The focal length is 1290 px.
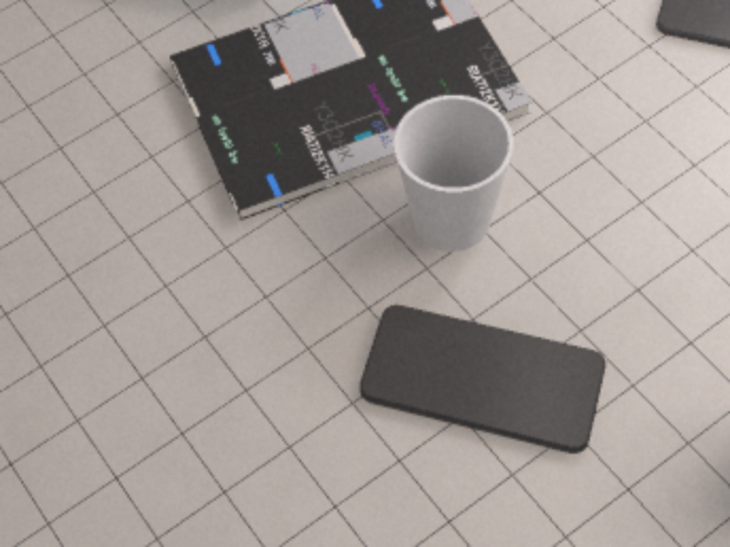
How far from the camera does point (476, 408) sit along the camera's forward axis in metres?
0.842

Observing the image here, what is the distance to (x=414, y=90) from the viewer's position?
97.0cm

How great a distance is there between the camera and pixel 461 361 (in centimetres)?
86.0

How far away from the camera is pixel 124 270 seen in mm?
918

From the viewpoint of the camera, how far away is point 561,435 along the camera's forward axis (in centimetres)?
83.0

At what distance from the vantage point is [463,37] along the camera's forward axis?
99.4 cm

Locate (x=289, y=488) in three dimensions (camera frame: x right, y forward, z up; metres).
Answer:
(-0.049, 0.829, -0.139)

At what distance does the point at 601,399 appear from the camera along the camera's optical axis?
85.0 centimetres

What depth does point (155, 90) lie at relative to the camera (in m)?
0.999

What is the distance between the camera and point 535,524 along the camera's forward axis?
0.810 m
